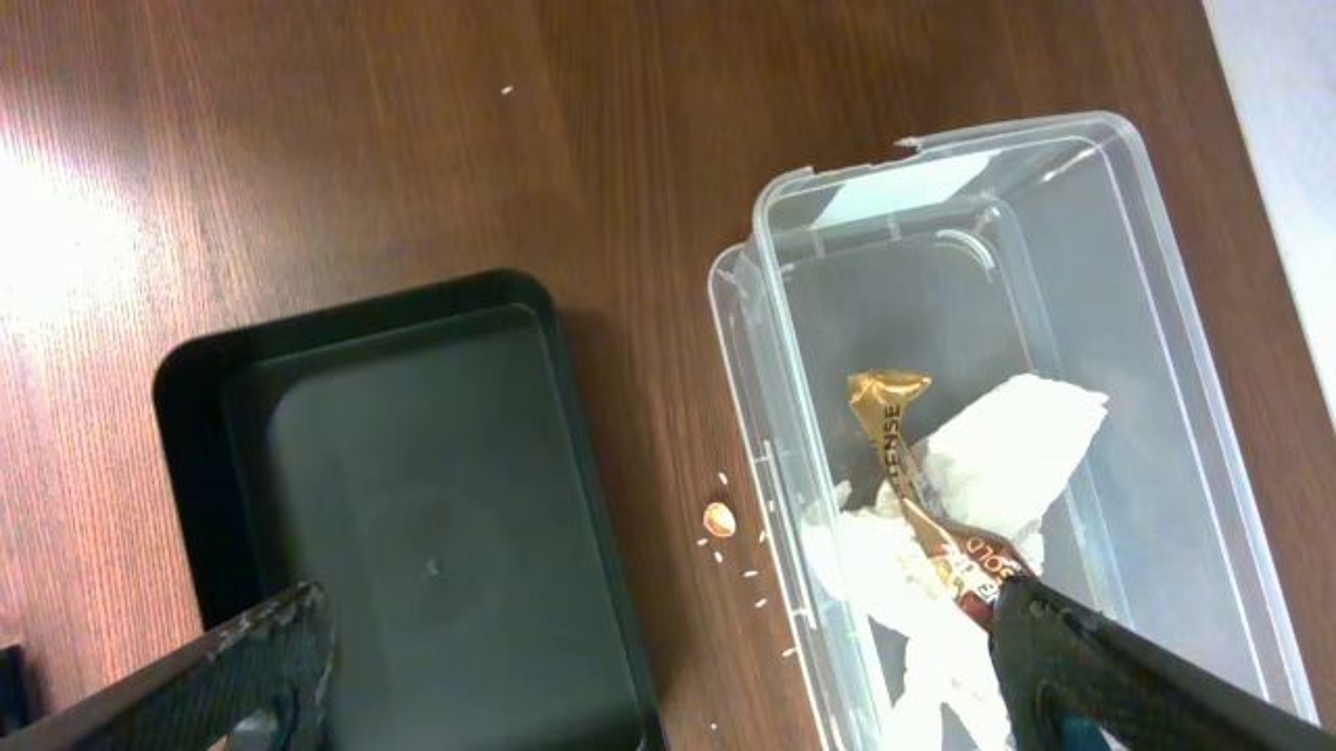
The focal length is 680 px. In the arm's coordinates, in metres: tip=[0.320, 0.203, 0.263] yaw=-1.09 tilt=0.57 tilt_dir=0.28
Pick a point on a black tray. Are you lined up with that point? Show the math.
Black tray: pixel (372, 424)
Where the gripper would land: (603, 493)
Error right in the picture ≈ -0.120 m
Error up in the picture ≈ 0.036 m
Picture right, in the arm's axes = (cos(yaw), sin(yaw)) = (cos(-1.09), sin(-1.09)) = (0.462, -0.887)
Picture up, in the arm's axes = (-sin(yaw), cos(yaw)) = (0.887, 0.462)
Move = error right · picture right + error up · picture up = -0.120 · (0.462, -0.887) + 0.036 · (0.887, 0.462) = (-0.024, 0.123) m
Target = tip + move = (0.320, 0.203) + (-0.024, 0.123) = (0.296, 0.326) m
Length of the move = √((-0.024)² + 0.123²) = 0.125 m
Lined up (within 0.02 m)? 0.125 ≥ 0.02, so no
